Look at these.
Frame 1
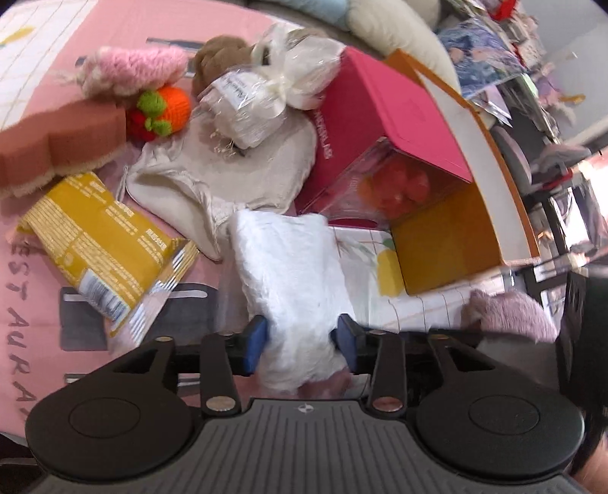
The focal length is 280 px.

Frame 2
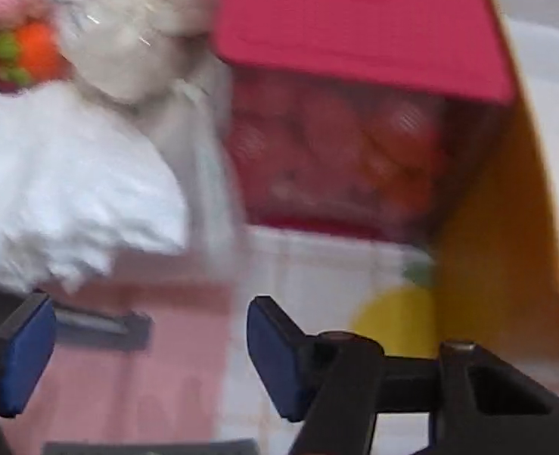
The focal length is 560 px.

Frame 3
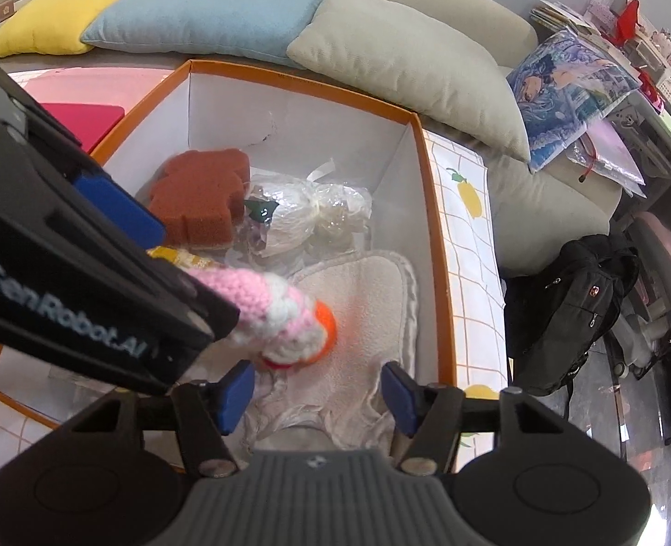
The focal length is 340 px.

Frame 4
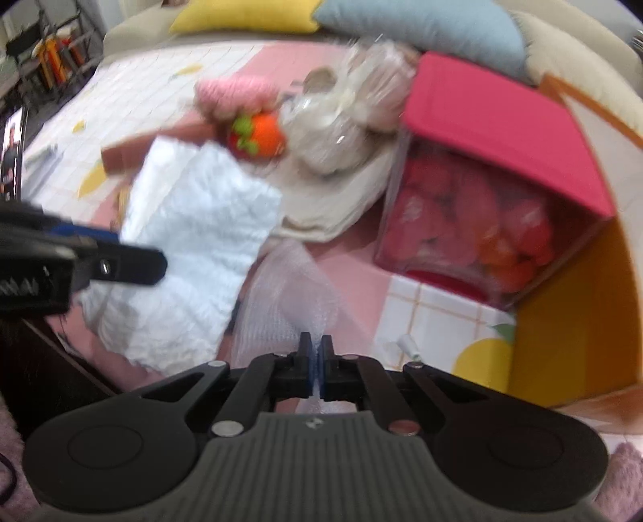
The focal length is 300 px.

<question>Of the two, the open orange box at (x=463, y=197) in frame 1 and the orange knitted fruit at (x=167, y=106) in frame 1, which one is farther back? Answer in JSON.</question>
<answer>{"answer": "open orange box"}</answer>
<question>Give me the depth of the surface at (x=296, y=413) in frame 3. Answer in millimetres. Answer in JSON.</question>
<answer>{"answer_mm": 193}</answer>
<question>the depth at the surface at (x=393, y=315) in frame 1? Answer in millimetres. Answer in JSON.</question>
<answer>{"answer_mm": 276}</answer>
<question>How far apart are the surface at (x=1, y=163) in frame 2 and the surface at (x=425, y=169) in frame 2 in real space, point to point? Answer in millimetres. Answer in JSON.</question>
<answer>{"answer_mm": 197}</answer>
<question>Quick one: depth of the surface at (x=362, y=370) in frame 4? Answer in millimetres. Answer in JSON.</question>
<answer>{"answer_mm": 87}</answer>
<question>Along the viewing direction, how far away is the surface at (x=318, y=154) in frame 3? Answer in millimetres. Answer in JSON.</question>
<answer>{"answer_mm": 336}</answer>
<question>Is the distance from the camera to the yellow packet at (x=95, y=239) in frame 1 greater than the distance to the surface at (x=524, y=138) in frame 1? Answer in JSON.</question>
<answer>{"answer": false}</answer>
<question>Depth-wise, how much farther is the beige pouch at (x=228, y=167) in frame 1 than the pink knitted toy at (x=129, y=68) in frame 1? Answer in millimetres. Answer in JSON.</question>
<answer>{"answer_mm": 102}</answer>
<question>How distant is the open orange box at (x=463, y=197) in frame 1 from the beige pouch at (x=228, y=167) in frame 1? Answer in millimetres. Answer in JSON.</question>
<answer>{"answer_mm": 219}</answer>
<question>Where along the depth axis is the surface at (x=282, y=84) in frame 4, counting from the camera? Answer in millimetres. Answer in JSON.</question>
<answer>{"answer_mm": 360}</answer>
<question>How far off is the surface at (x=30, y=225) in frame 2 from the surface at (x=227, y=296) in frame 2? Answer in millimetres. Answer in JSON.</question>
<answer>{"answer_mm": 114}</answer>
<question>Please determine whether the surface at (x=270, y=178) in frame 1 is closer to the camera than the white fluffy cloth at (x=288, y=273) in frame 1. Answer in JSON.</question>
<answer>{"answer": false}</answer>
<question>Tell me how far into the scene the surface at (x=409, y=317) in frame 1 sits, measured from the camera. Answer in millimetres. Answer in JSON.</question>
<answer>{"answer_mm": 286}</answer>
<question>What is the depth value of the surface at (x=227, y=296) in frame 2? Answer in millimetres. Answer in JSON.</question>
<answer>{"answer_mm": 287}</answer>
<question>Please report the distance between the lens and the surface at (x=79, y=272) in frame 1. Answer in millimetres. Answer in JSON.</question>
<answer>{"answer_mm": 112}</answer>
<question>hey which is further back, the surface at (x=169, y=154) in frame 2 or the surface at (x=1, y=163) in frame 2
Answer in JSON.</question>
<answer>{"answer": "surface at (x=169, y=154) in frame 2"}</answer>
